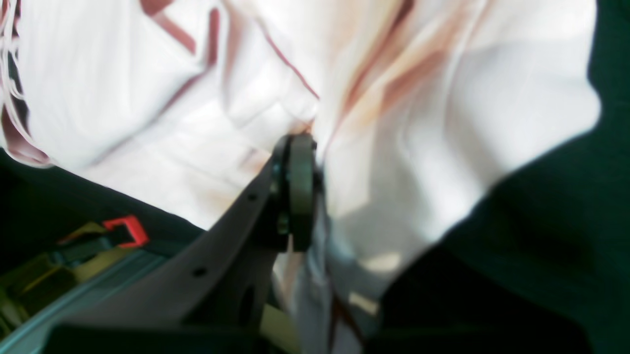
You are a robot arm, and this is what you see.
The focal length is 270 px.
What is the direct line distance between the surface at <538, 257> and the surface at <302, 192> in millimetres? Tell me briefly. Answer: Roughly 85 mm.
Does the surface at <620, 311> appear closer to the camera than the surface at <602, 94> in this picture? Yes or no? Answer: no
Give me the direct distance from the surface at <620, 311> to the surface at <530, 216>. In millimetres, please. Tell me briefly. Answer: ~59 mm
Tell me the distance from the viewpoint to the surface at <324, 22>. In millimetres, please. Tell me briefly. Answer: Close to 90 mm.
What's the camera depth reading for the surface at <302, 192> in millimetres? Tell me briefly. Answer: The surface at <302, 192> sits about 86 mm away.
What's the distance to the surface at <78, 240> from the camera position in millimetres? Tell me briefly. Answer: I'd say 247 mm.
